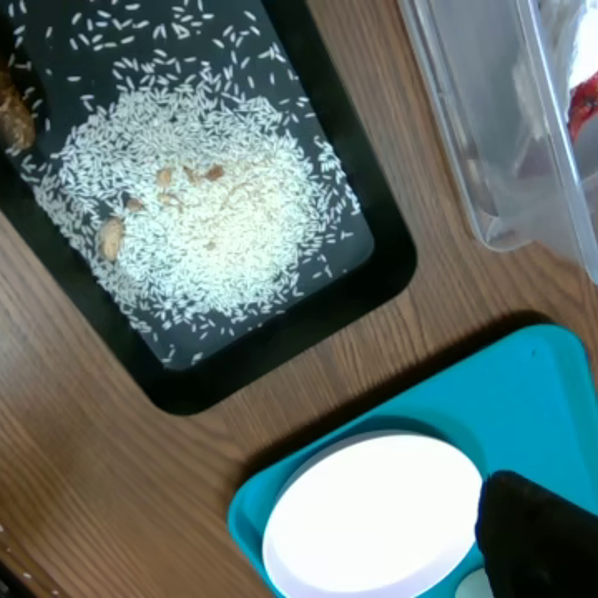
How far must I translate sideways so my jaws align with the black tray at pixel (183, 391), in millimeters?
Maybe 28 millimeters left.
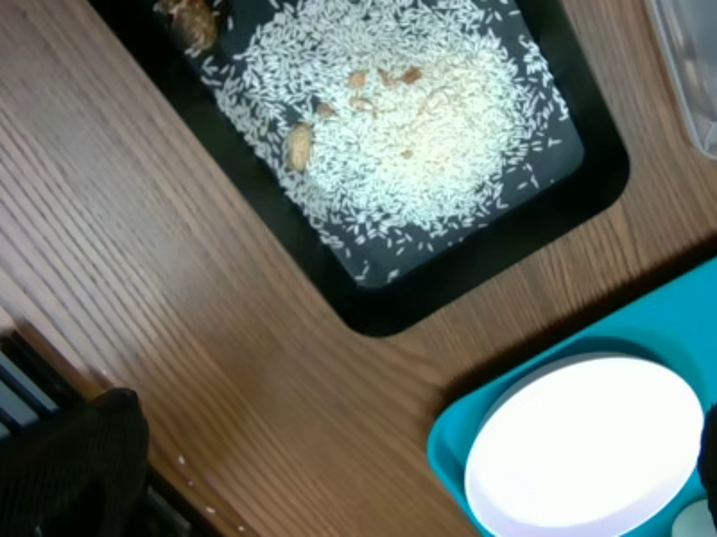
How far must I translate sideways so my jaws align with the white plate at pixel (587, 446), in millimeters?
Maybe 123 millimeters right.
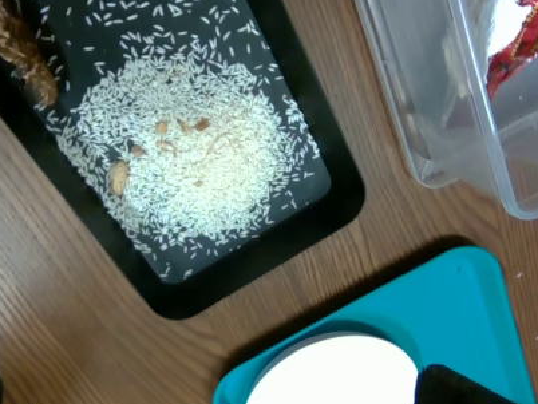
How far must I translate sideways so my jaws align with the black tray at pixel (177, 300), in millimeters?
Maybe 28 millimeters left.
